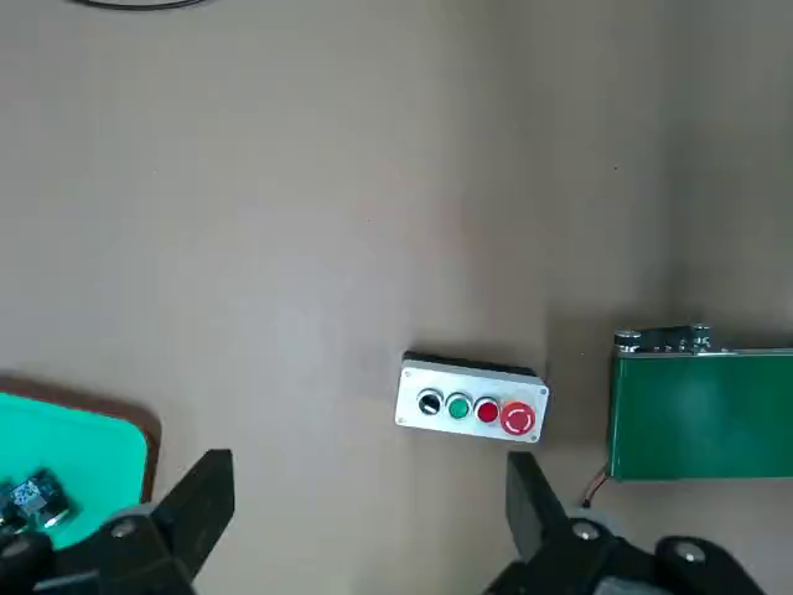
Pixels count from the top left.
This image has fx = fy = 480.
what's the side-to-side gap from the fingers to the emergency-stop button at <516, 415>

Right 0.133 m.

so is the green button at <459, 408> left of the tool tip or what
(yes/no)

No.

How far forward until the jaws are level with the green button at <459, 408>?

0.378 m.

Please estimate how far the emergency-stop button at <516, 415> lies ahead of the gripper tips along its pointing axis.

0.369 m.

